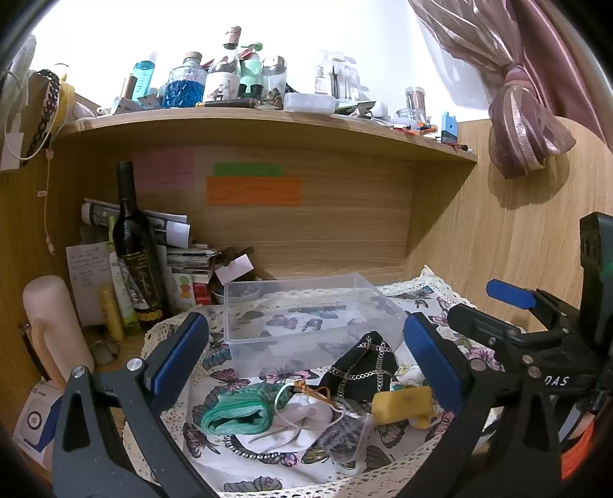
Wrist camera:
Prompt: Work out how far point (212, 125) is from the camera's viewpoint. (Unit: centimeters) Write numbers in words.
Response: twenty-seven centimetres

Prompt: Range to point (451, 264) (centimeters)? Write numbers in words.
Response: forty-seven centimetres

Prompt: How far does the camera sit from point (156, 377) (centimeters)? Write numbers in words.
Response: six centimetres

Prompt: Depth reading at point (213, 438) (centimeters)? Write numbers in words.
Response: seventeen centimetres

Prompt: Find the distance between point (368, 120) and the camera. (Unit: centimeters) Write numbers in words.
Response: thirty centimetres

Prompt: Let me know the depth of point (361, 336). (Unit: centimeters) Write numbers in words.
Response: thirty-one centimetres

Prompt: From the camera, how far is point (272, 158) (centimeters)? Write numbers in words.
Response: forty-seven centimetres

